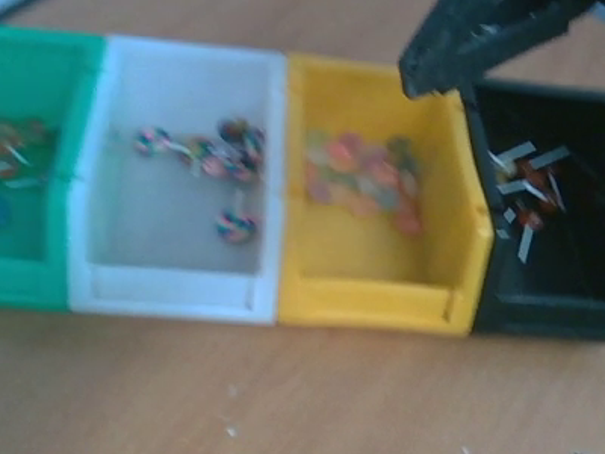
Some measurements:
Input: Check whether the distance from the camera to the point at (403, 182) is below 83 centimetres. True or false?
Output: True
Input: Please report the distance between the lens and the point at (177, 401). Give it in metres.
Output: 0.340 metres
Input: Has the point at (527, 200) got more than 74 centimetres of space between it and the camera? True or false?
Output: False
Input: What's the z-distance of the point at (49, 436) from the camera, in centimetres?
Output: 31.6 centimetres
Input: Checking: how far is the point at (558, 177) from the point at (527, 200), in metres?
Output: 0.035 metres
